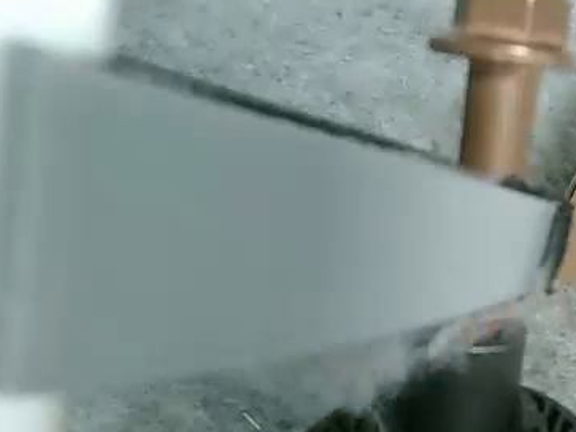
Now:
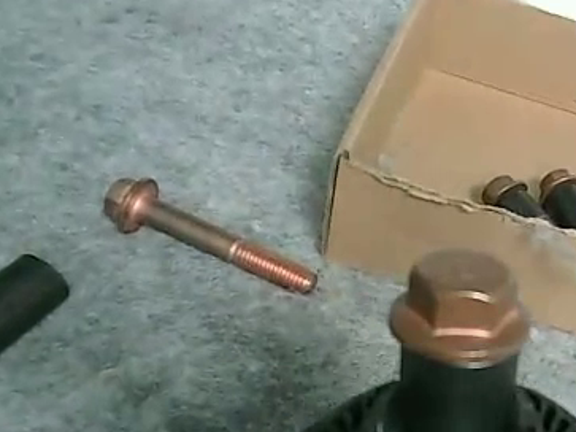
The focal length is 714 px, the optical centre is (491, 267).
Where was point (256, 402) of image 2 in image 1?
hidden
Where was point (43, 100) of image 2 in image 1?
[305, 83]
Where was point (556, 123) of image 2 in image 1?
out of view
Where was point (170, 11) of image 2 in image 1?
[416, 11]
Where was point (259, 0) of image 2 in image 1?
hidden
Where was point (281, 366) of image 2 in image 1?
hidden
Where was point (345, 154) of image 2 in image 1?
out of view
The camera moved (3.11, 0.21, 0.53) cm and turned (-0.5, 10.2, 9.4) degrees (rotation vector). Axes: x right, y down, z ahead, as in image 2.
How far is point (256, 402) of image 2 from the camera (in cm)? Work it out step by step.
Match in image 1: hidden, so can't triangulate
Depth ≈ 21.5 cm
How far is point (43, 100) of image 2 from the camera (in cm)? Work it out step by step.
Match in image 1: (305, 83)
Lens distortion: small
With the camera's turn undone = (305, 83) rotated by (0.5, -10.2, -9.4) degrees = (130, 109)
Disparity in x = 130 − 43 = 87 px
Pixels from centre = 130 − 491 = -361 px
Depth = (focal length × move right − pixels from centre × move ahead) / disparity = (714 × 3.11 − (-361) × 0.53) / 87 = (2220.54 − (-191.33)) / 87 = 2411.87 / 87 = 27.7 cm
